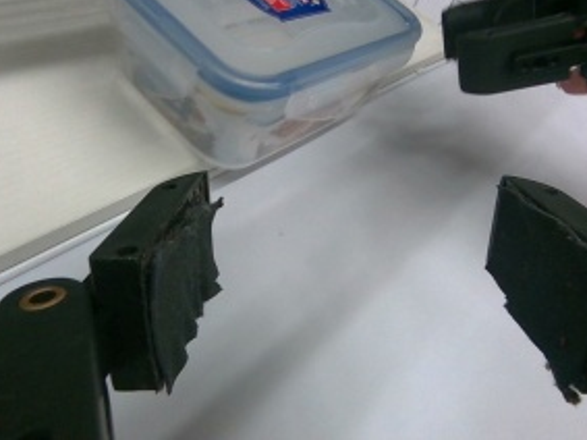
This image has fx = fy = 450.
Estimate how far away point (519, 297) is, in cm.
9.1
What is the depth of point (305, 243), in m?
0.193
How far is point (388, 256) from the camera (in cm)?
20.4
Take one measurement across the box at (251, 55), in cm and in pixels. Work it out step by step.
Actual size ≈ 12.2 cm
Edges: (125, 55), (409, 55)
Size in the image = 409 - 125 = 284 px
